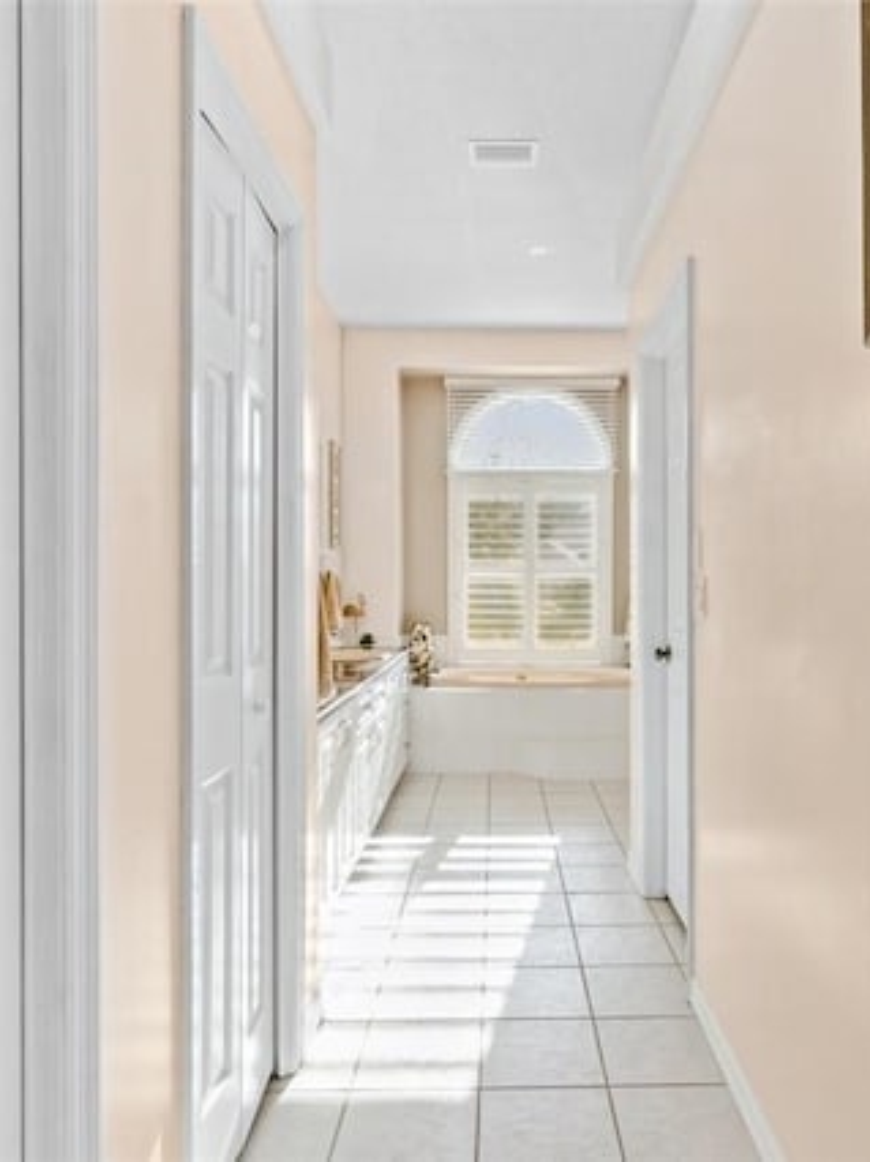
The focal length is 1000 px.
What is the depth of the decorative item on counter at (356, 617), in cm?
646.5
